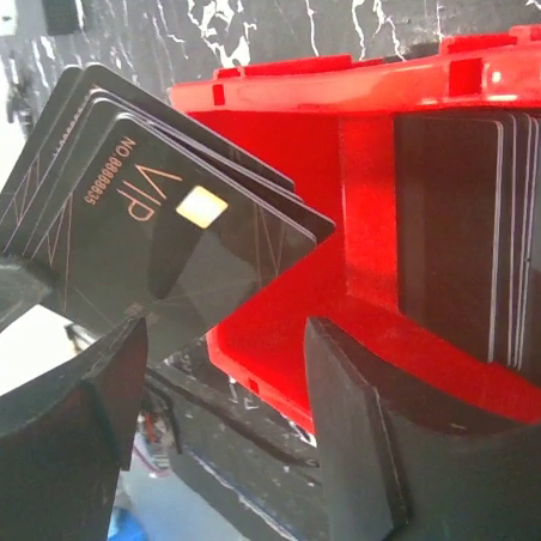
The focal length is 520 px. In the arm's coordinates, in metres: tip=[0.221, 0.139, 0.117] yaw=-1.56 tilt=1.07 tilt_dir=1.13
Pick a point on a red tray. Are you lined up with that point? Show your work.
Red tray: pixel (307, 110)
Going straight down, the gripper lands at: (232, 322)
Error right in the picture ≈ -0.002 m
Error up in the picture ≈ 0.057 m
Picture right, in the arm's axes = (cos(yaw), sin(yaw)) = (cos(-1.56), sin(-1.56)) = (0.011, -1.000)
Picture up, in the arm's axes = (-sin(yaw), cos(yaw)) = (1.000, 0.011)
Move = error right × picture right + error up × picture up = -0.002 × (0.011, -1.000) + 0.057 × (1.000, 0.011) = (0.057, 0.003) m
Goal = tip + move = (0.221, 0.139) + (0.057, 0.003) = (0.278, 0.142) m
Distance to move = √(0.057² + 0.003²) = 0.057 m
Lined up (within 0.02 m)? 0.057 ≥ 0.02, so no
